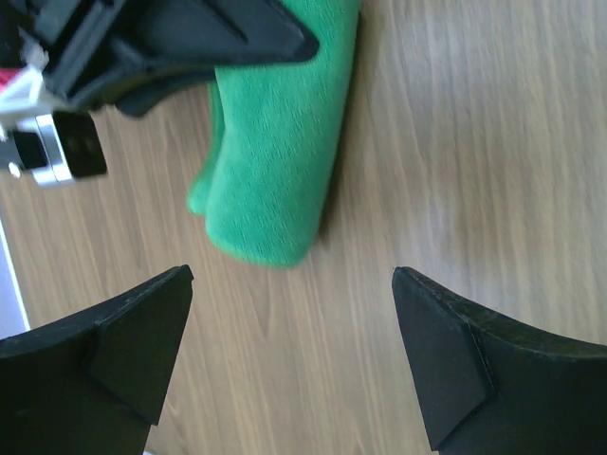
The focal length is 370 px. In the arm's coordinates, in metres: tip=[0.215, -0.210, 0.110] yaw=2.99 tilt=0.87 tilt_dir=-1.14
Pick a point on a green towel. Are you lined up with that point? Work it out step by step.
Green towel: at (260, 187)
Going straight down, the gripper lands at: (382, 232)
Gap right in the image ~ -0.051 m
Gap up in the image ~ 0.030 m
Image right, in the arm's axes = (cos(yaw), sin(yaw)) = (cos(2.99), sin(2.99)) = (-0.989, 0.151)
Image up, in the arm's axes = (-sin(yaw), cos(yaw)) = (-0.151, -0.989)
Move = gap right * image right + gap up * image up = -0.051 * (-0.989, 0.151) + 0.030 * (-0.151, -0.989) = (0.046, -0.037) m
New position = tip + move = (0.215, -0.210) + (0.046, -0.037) = (0.261, -0.247) m
Length of the move = sqrt(0.046**2 + (-0.037)**2) = 0.059 m
Lined up (within 0.02 m)? 0.059 >= 0.02, so no
